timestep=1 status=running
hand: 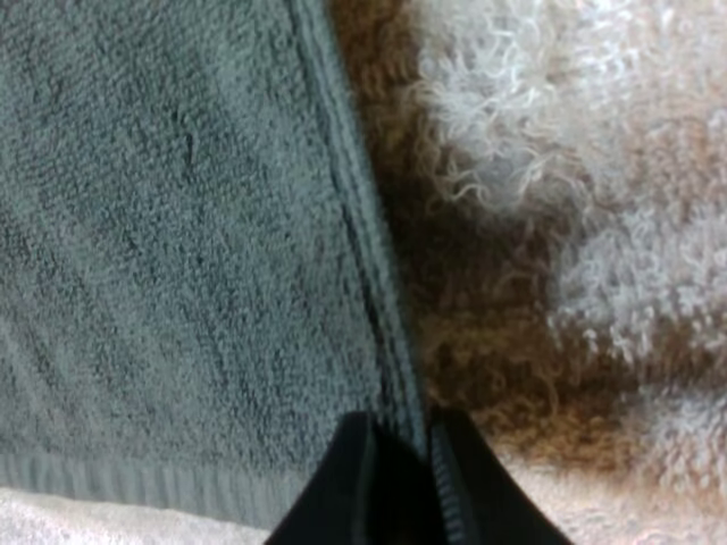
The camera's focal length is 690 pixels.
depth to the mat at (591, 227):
11.3cm
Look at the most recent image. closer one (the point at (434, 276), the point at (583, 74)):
the point at (583, 74)
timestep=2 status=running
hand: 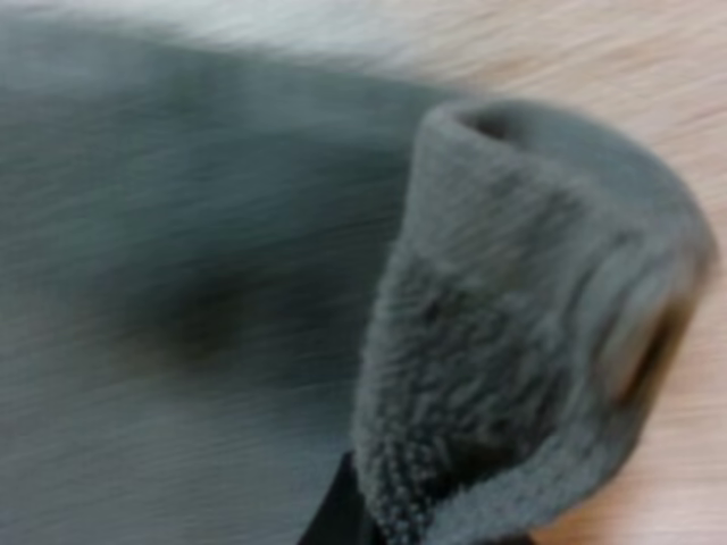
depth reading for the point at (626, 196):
13.5cm
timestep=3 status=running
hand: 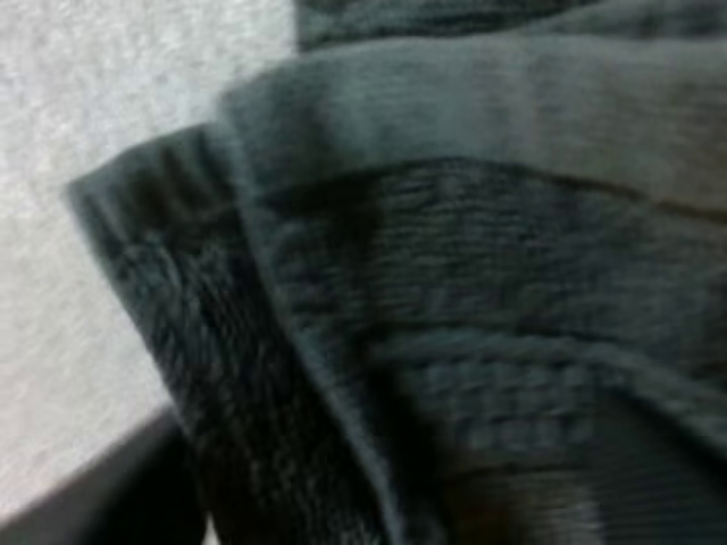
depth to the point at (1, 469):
22.6cm
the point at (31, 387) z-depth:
20.5cm
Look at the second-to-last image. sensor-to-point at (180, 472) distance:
15.7cm
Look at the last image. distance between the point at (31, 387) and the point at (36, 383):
0.4cm
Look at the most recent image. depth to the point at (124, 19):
14.8cm
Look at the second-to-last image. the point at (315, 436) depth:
15.6cm
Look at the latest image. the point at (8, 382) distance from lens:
20.8cm
